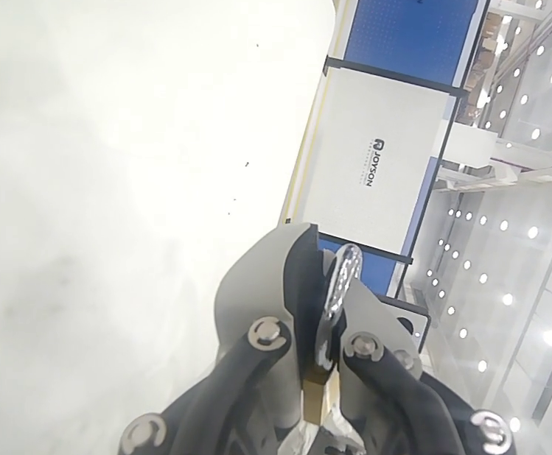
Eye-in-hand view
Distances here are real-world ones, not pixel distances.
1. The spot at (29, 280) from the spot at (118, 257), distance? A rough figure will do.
7 centimeters
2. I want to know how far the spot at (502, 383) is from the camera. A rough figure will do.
504 centimeters
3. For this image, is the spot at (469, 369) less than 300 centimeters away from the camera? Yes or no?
No
